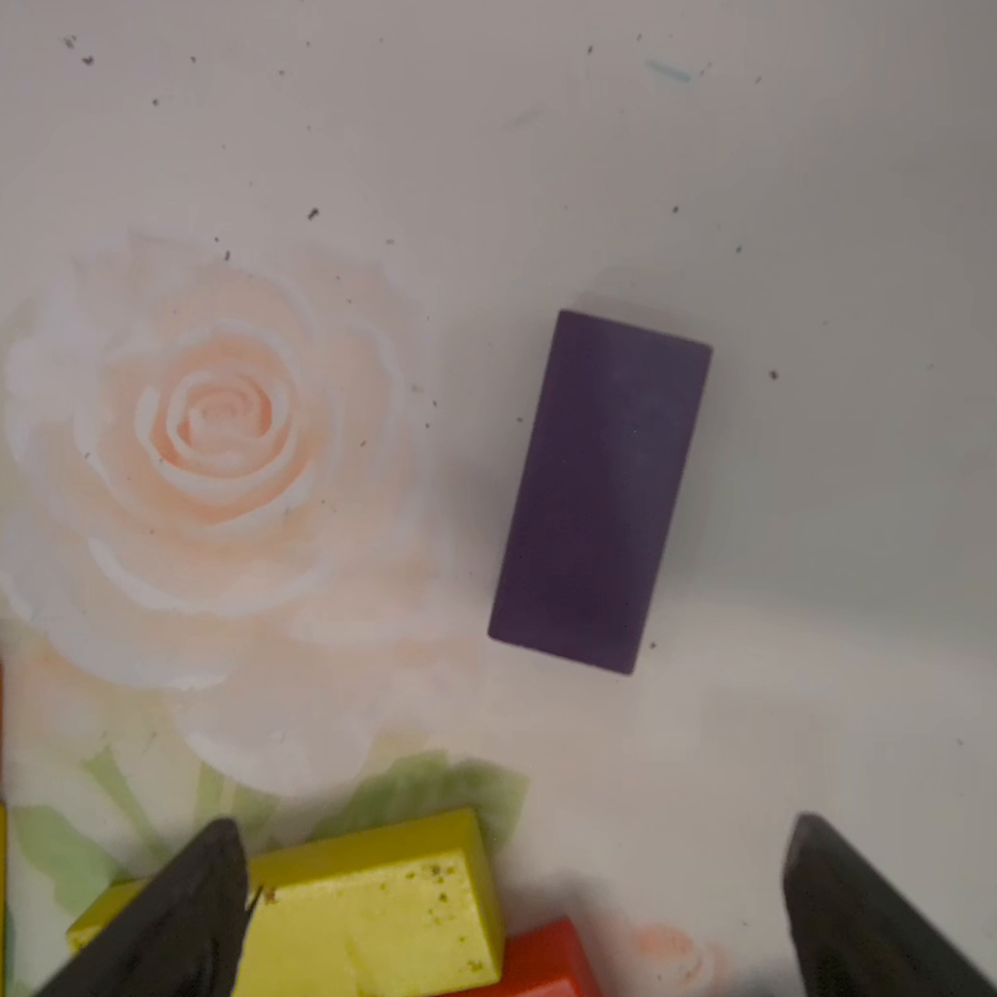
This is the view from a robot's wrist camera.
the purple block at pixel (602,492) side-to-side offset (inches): right 0.6
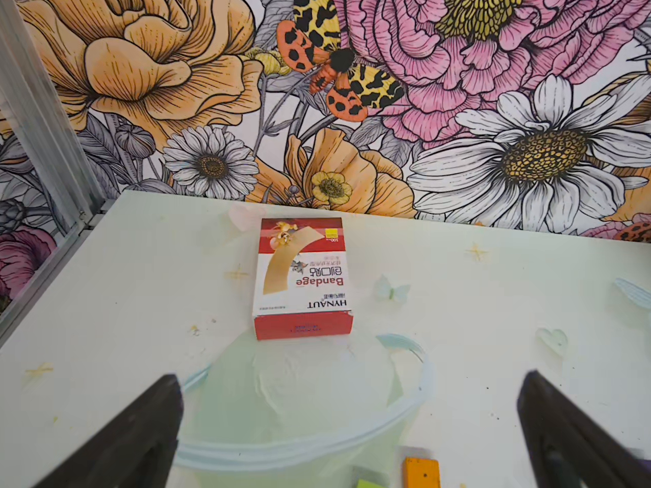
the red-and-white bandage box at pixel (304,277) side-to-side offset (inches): left 2.2
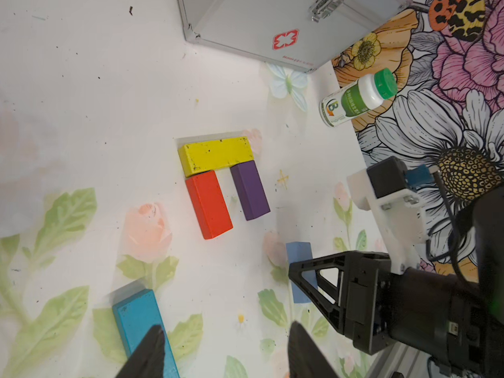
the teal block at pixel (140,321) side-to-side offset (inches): left 2.7
